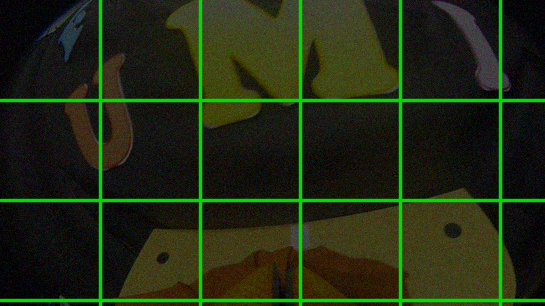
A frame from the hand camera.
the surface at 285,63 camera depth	307 millimeters
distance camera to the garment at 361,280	299 millimeters
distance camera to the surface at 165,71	326 millimeters
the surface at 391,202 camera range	466 millimeters
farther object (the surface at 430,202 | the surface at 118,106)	The surface at 430,202
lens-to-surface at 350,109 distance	335 millimeters
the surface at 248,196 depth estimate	466 millimeters
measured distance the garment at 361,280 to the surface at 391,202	267 millimeters
